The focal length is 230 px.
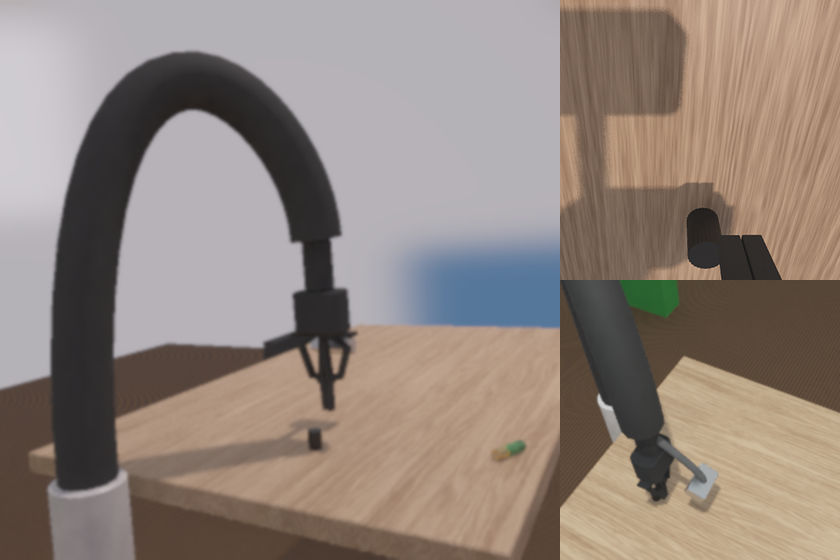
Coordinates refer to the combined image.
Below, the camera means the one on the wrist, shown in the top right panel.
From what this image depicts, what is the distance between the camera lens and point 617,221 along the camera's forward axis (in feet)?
0.450

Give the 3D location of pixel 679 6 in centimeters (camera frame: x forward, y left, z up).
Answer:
(9.5, 0.9, 5.5)

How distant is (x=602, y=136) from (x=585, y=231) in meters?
0.067

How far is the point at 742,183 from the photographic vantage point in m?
0.133

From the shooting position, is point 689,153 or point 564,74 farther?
point 689,153

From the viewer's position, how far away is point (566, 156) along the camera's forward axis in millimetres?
118

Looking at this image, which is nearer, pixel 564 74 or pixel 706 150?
pixel 564 74

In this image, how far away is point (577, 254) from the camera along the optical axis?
0.478ft

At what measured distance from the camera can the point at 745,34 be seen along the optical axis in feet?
0.332

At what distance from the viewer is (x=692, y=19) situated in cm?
9.7

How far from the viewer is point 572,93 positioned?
0.105 m

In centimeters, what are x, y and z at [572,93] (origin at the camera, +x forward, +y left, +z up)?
(10.5, 6.0, 2.2)

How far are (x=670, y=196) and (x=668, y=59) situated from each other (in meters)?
0.075

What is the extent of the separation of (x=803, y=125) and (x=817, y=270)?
4.46 inches

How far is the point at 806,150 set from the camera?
0.127 metres

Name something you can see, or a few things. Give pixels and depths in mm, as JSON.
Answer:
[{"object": "cap", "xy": [703, 238], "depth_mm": 116}]

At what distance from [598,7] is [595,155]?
70 mm
